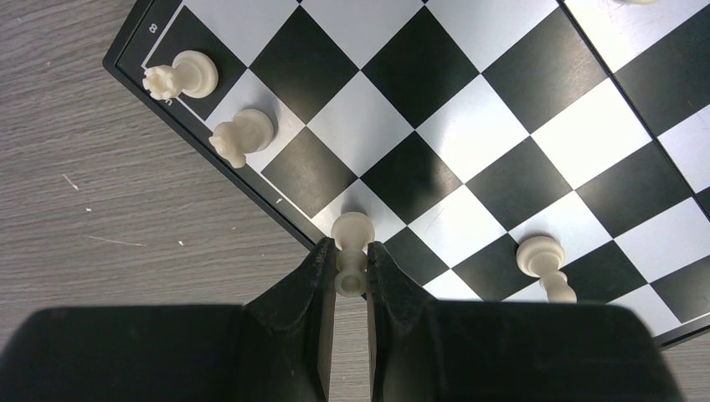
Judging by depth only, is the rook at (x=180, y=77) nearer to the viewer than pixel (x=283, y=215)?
Yes.
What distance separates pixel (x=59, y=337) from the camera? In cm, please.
3.3 centimeters.
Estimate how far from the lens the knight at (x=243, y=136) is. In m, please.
0.135 meters.
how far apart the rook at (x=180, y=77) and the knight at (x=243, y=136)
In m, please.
0.029 meters.
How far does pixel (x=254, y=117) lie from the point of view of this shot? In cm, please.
14.5 centimeters.
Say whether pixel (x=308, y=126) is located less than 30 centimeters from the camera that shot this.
Yes.
